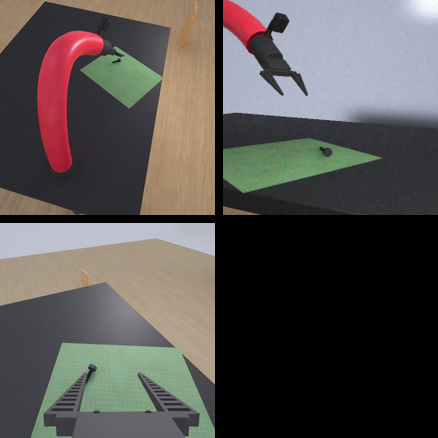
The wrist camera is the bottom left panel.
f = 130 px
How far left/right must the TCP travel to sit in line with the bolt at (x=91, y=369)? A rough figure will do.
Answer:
Left by 4 centimeters
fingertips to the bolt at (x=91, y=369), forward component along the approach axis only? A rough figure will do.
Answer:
About 12 centimeters
